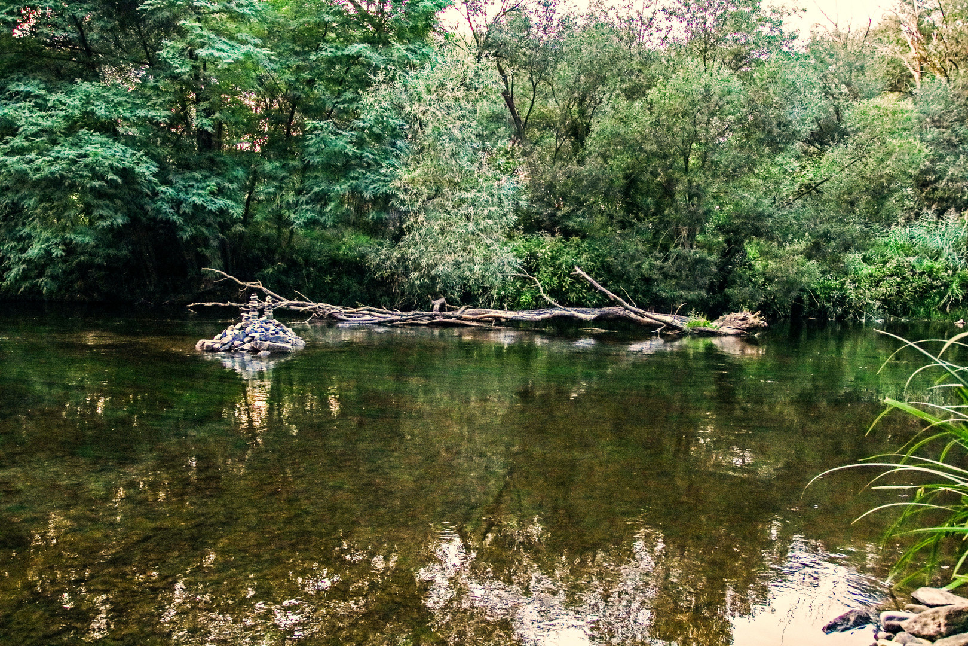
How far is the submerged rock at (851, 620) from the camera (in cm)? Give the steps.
Edges: (822, 628), (871, 615)
True span ~ 26.0 cm
Span in pixels = sqrt((871 - 822)**2 + (628 - 615)**2) = 51 px
Focal length ~ 710 px
Depth = focal length * true span / span in pixels = 710 * 26.0 / 51 = 362.0 cm
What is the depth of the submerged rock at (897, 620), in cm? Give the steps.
Edges: (879, 614), (914, 616)
True span ~ 17.3 cm
Span in pixels = sqrt((914 - 879)**2 + (616 - 614)**2) = 35 px
Depth = focal length * true span / span in pixels = 710 * 17.3 / 35 = 350.9 cm
